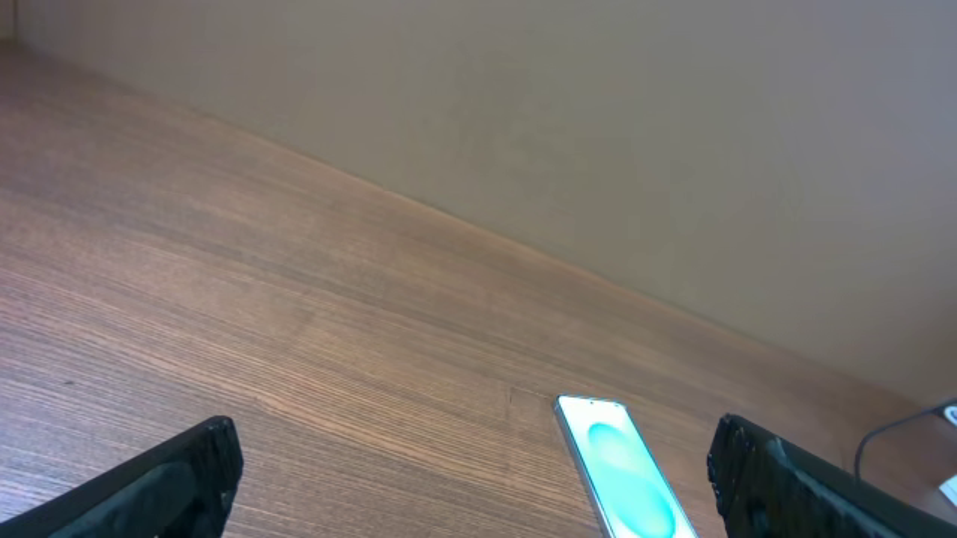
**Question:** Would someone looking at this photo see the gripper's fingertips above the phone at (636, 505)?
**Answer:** Yes.

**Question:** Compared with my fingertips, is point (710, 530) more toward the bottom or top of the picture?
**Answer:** Point (710, 530) is nearer the bottom of the picture than the fingertips.

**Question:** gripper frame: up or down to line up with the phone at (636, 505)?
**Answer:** Move down.

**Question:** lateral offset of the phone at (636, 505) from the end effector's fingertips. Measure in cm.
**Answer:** About 10.8 cm right.

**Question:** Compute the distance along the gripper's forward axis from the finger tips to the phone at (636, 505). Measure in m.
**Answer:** Something like 0.156 m.

